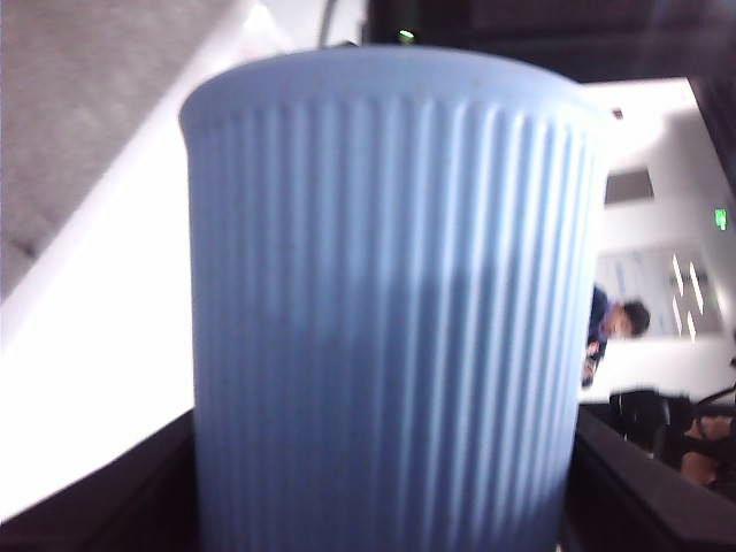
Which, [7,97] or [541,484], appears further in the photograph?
[7,97]

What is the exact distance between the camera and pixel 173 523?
80 mm

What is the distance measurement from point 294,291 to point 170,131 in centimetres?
25.8

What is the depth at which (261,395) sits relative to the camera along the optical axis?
71 mm

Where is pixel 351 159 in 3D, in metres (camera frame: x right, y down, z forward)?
(-0.004, -0.014, 0.063)

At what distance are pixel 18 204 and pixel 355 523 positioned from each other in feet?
0.668

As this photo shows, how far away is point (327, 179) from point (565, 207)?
0.033 m

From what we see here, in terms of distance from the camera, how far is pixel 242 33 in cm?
36.3

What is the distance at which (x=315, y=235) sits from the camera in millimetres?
65

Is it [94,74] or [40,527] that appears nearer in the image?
[40,527]

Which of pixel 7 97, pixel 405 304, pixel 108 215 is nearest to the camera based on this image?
pixel 405 304

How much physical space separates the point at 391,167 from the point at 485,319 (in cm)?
2.3

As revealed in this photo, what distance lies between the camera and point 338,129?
62mm

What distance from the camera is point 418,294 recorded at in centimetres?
6.5

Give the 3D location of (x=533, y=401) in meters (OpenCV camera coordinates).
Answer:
(0.021, 0.018, 0.075)

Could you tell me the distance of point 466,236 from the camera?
0.215 ft

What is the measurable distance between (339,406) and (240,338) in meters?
0.017

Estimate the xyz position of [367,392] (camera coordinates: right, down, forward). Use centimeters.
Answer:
(-0.2, 1.5, 6.7)

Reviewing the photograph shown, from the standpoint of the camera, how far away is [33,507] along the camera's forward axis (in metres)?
0.074

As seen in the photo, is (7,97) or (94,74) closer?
(7,97)

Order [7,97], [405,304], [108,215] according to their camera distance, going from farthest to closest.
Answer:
[108,215] > [7,97] > [405,304]

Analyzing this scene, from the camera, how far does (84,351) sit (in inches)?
8.85
